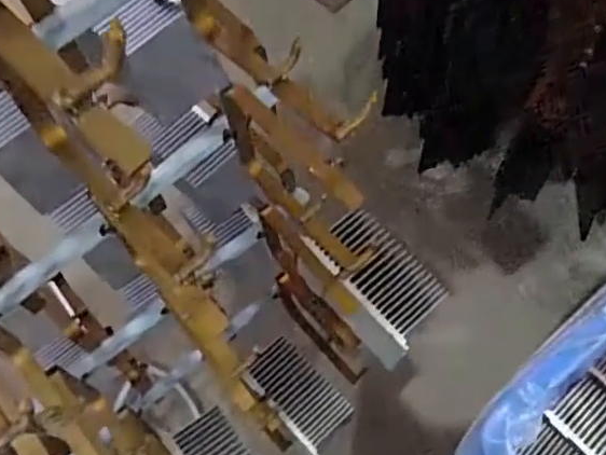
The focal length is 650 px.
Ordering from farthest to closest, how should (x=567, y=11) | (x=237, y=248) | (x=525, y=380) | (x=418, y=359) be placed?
(x=418, y=359) → (x=567, y=11) → (x=237, y=248) → (x=525, y=380)

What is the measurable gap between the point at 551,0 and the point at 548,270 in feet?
1.00

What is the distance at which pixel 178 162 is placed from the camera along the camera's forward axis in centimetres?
38.6

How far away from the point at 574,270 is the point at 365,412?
305 millimetres

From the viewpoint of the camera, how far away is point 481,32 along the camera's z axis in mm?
673

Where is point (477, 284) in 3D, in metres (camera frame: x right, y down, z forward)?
(0.203, 0.066, 0.751)

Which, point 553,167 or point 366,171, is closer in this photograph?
point 553,167

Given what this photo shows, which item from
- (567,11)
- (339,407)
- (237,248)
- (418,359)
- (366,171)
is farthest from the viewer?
(366,171)

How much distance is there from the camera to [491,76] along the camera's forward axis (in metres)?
0.68

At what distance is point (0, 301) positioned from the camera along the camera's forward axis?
0.35 metres

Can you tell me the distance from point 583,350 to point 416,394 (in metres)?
0.27

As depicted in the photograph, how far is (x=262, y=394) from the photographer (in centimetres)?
55.2

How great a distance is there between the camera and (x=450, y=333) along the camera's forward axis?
2.378 ft

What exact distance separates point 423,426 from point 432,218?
26.1 centimetres

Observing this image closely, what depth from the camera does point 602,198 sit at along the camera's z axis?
711mm

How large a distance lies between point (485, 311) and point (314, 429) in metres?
0.29

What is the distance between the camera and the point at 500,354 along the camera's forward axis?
0.73 metres

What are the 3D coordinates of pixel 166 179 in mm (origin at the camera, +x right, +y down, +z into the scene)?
(-81, -28, 386)

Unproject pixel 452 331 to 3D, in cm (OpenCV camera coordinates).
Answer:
(16.9, 11.7, 72.7)

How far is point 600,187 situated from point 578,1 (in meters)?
0.20

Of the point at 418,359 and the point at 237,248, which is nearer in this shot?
the point at 237,248

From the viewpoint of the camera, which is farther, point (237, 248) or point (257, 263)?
point (257, 263)

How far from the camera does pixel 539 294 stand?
2.491 ft
